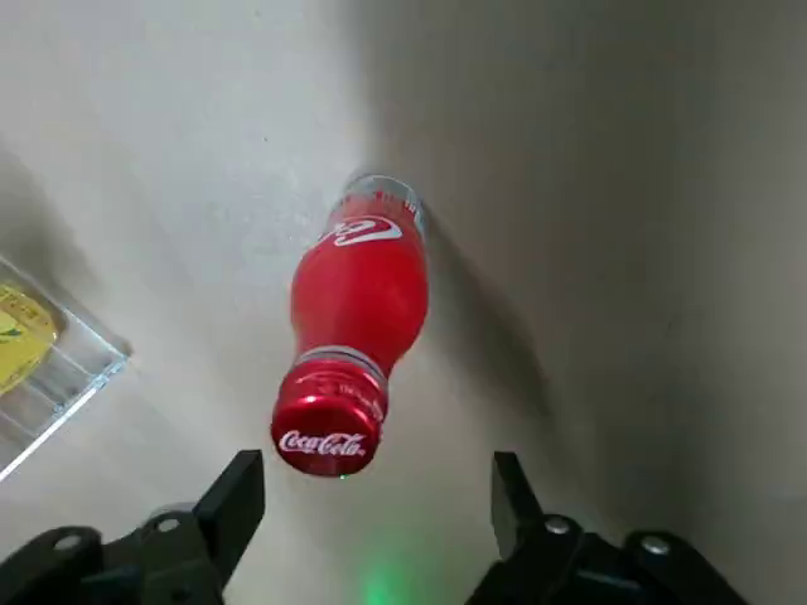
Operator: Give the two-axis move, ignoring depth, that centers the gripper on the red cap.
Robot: left 0.9 cm and up 3.5 cm
